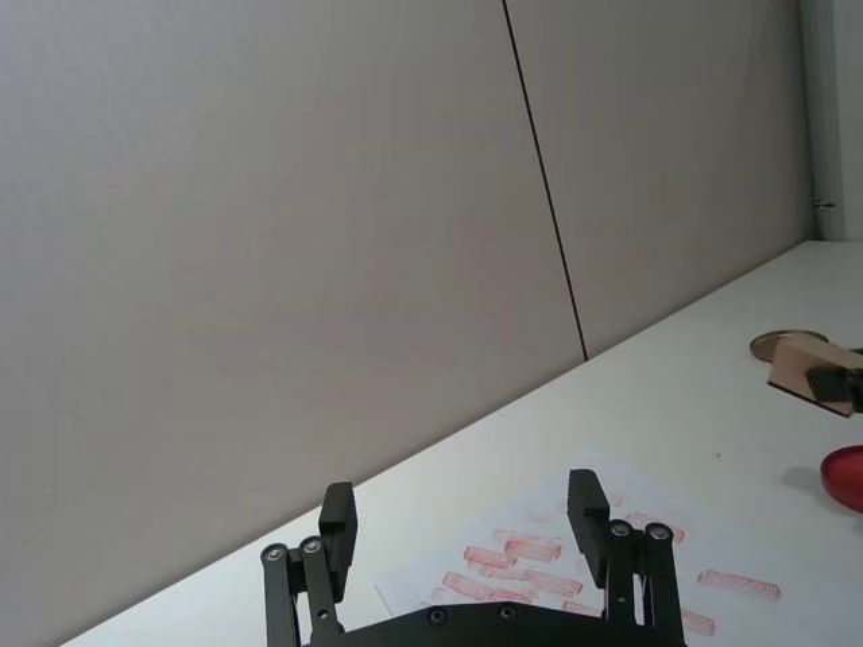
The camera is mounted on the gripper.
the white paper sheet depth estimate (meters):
0.292
